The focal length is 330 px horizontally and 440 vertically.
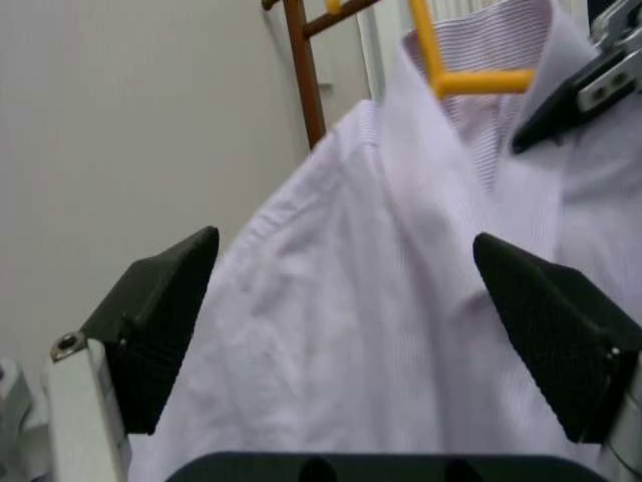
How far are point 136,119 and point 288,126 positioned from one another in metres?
0.38

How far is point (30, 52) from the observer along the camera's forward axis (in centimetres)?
46.2

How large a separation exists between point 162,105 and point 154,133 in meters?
0.04

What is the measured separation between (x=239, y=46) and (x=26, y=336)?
0.58 metres

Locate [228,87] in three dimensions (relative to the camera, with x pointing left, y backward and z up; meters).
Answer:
(0.203, -0.724, 0.258)

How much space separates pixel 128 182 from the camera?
54.6 centimetres

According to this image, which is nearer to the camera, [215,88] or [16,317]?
[16,317]

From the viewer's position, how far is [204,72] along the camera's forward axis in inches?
26.88

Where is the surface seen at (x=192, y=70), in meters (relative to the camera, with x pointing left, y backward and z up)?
(0.260, -0.661, 0.263)

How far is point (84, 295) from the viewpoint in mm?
484

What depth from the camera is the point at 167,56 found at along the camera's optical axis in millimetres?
619

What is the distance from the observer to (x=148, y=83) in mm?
590

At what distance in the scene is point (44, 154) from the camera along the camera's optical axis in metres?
0.47

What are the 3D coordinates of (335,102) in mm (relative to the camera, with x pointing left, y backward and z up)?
(-51, -1017, 327)

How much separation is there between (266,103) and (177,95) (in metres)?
0.23

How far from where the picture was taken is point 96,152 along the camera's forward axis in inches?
20.30

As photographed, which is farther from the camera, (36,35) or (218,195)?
(218,195)

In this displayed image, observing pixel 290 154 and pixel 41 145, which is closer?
pixel 41 145

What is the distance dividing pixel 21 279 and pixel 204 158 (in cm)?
32.4

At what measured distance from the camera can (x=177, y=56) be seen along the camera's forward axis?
636mm

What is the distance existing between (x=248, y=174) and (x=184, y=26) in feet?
0.83
